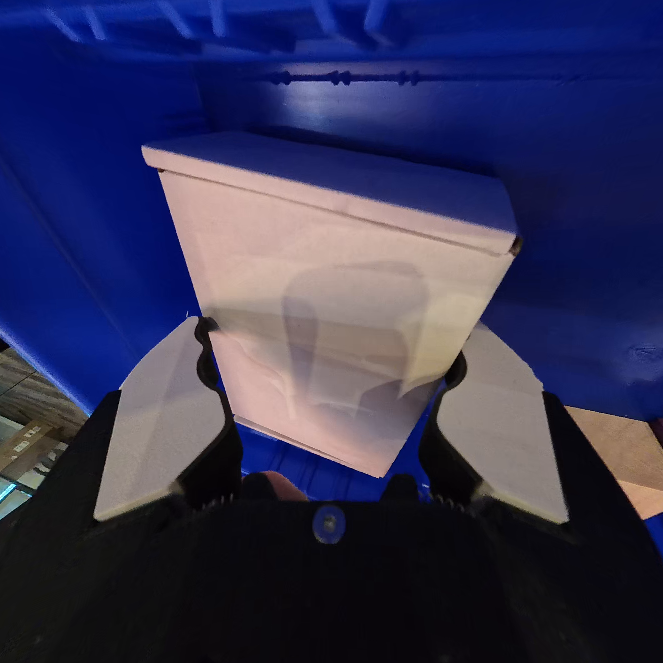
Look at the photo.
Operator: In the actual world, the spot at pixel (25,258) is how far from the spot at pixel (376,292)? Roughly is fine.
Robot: 10 centimeters
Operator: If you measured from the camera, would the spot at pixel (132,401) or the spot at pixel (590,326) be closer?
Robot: the spot at pixel (132,401)
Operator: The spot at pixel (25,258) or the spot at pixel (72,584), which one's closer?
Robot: the spot at pixel (72,584)
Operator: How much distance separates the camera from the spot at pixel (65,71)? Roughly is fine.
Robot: 8 centimeters
